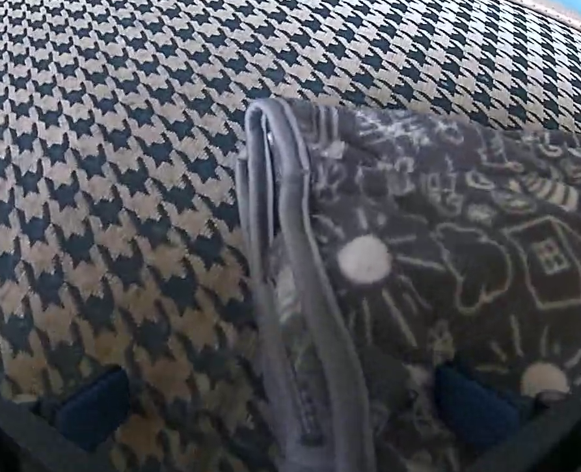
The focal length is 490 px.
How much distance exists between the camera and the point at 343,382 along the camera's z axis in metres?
0.13

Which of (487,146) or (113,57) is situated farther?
(113,57)

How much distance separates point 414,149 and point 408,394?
0.11m

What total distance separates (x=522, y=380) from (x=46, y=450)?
0.14 meters

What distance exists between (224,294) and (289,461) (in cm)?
6.8

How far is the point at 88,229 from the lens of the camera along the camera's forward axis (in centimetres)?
19.4

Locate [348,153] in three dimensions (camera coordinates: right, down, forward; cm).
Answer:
(2.3, -3.3, 19.0)

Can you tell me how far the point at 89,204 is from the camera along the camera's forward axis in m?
0.20

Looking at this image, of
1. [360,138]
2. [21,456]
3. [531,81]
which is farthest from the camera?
[531,81]

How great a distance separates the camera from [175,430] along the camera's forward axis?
14.5 centimetres

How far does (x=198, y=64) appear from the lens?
28.2 centimetres

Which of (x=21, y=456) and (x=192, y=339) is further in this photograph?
(x=192, y=339)

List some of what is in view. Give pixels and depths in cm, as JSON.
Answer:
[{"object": "garment", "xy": [505, 251], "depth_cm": 16.7}, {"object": "cushion", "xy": [17, 134], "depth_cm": 23.0}]

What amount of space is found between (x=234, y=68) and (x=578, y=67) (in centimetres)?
27.3

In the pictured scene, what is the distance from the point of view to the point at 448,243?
0.17m

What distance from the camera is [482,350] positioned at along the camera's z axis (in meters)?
0.15

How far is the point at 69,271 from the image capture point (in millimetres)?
179

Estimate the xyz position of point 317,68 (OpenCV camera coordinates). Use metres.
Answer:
(0.016, -0.103, 0.287)
